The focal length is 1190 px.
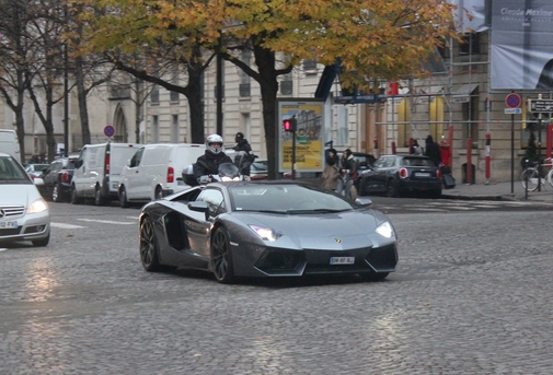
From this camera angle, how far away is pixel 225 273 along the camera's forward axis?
12.7m

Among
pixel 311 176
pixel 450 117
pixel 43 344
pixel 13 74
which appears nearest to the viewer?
pixel 43 344

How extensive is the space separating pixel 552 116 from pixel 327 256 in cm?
3138

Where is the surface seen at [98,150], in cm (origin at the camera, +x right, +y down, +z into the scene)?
(-560, -117, 3728)

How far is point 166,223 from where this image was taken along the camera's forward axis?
1413cm

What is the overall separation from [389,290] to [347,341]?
3.21 m

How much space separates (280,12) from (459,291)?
1913 centimetres

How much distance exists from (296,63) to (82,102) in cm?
2056

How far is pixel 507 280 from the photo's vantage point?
41.6ft

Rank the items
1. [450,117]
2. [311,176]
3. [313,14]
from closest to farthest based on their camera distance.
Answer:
1. [313,14]
2. [311,176]
3. [450,117]

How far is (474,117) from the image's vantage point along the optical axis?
146 ft

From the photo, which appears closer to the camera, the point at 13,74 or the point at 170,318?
the point at 170,318

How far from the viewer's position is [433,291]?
11772mm

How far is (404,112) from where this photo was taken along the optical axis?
48.4 m

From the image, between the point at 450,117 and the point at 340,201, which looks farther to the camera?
the point at 450,117

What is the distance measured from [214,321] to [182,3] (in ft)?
71.0

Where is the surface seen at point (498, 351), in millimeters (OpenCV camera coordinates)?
(1539, 1137, 8199)

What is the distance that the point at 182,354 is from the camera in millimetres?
8335

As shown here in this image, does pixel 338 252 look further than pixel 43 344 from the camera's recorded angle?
Yes

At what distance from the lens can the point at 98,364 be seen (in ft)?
26.3

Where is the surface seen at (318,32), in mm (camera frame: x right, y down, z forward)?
(1075, -4017, 30739)

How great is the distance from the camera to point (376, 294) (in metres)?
11.5

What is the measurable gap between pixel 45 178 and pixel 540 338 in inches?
1473
